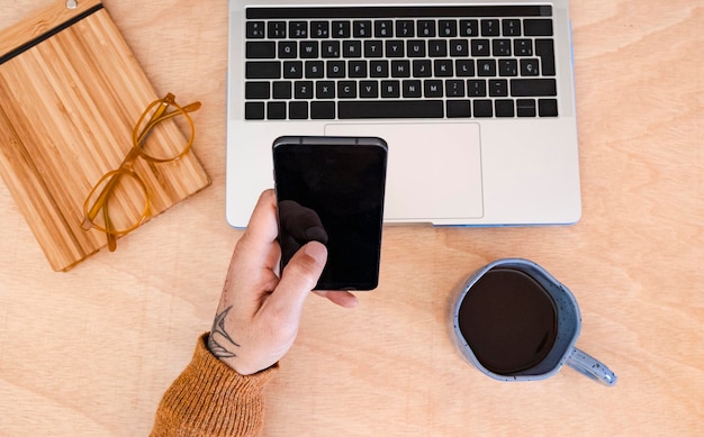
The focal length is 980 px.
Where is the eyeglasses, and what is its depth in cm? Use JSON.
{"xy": [125, 183], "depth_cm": 81.6}
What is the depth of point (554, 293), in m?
0.777
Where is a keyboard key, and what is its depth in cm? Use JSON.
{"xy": [390, 109], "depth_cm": 81.9}
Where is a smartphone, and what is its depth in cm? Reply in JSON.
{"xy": [333, 205], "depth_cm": 73.9}
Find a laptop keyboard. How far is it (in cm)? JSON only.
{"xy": [399, 62], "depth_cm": 82.2}
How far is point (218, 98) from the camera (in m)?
0.840
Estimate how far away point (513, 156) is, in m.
0.817
